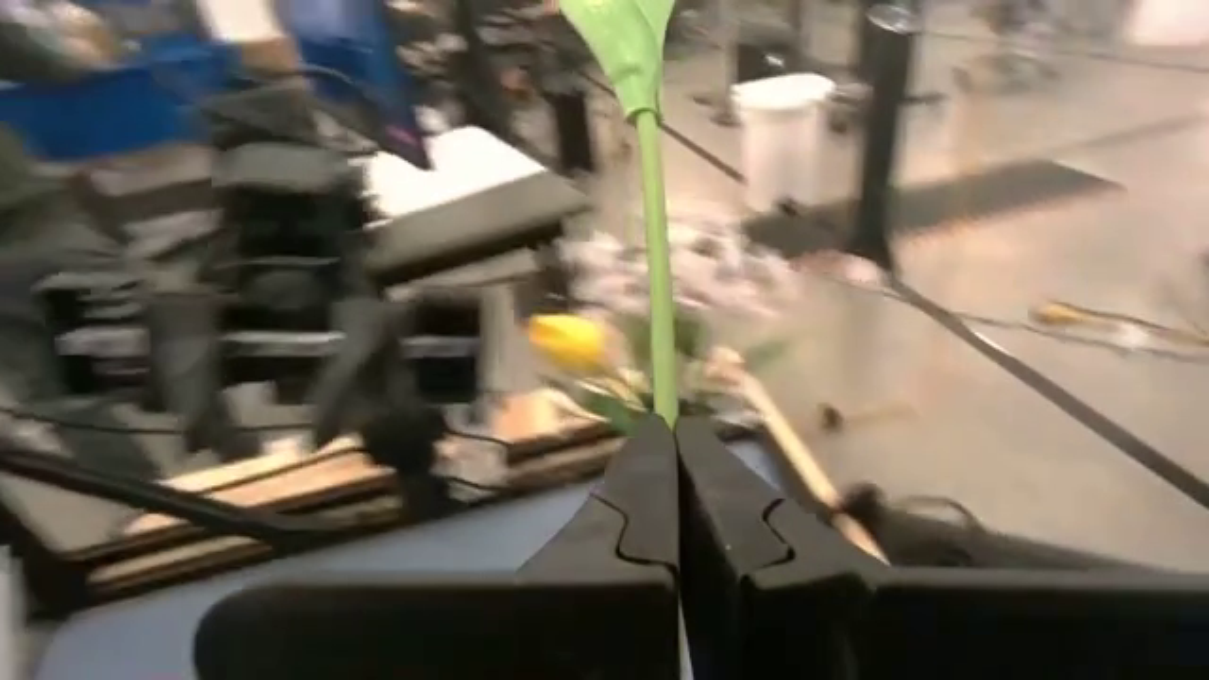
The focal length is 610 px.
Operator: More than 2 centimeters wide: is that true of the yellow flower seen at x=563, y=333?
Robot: Yes.
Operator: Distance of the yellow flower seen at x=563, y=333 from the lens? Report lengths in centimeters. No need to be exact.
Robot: 36 centimeters.
